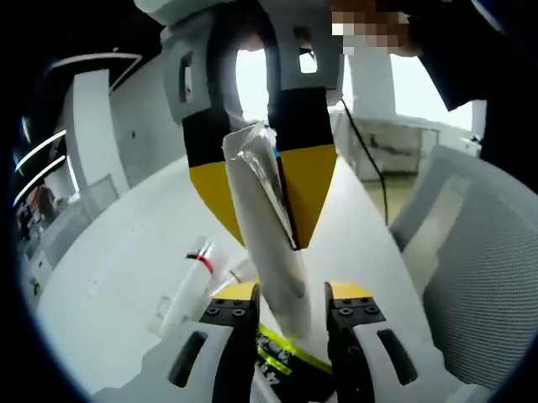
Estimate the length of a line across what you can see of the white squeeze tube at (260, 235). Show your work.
Physical size ≈ 2.0 cm
Edges: (243, 239), (290, 228)
Apparent size = √((290 - 243)² + (239 - 228)²) = 48 px
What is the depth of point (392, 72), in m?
1.353
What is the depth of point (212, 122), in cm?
6.0
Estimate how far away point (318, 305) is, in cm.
17.8
